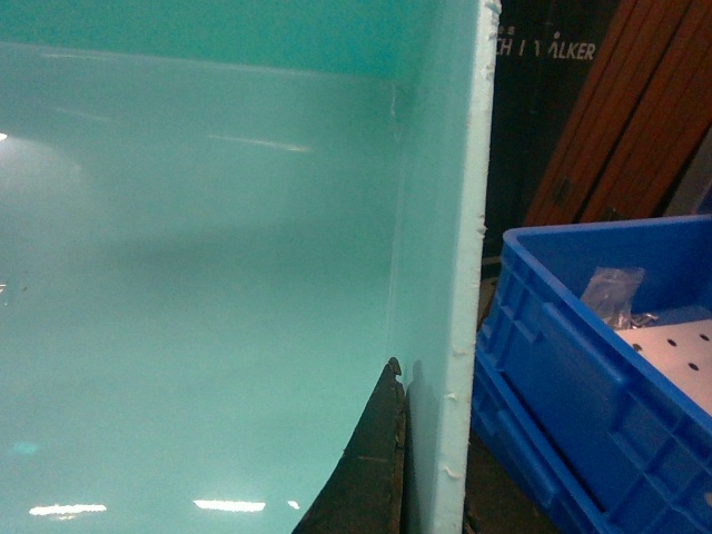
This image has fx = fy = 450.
1. What is the depth value of point <150, 145>? [cm] Roughly is fine.
18 cm
2. Guess how far point <579, 445> is from the lens. [cm] Roughly is fine.
43 cm
3. Distance, point <142, 505> to point <691, 355>? [cm] Roughly is fine.
62 cm
4. Say which is nearer to the lens: point <142, 505> or point <512, 348>.
Point <142, 505>
5. Say the depth of point <691, 355>. [cm] Roughly is fine.
55 cm
6. Given point <559, 376> and point <300, 263>, return the one closer to the camera.
Point <300, 263>
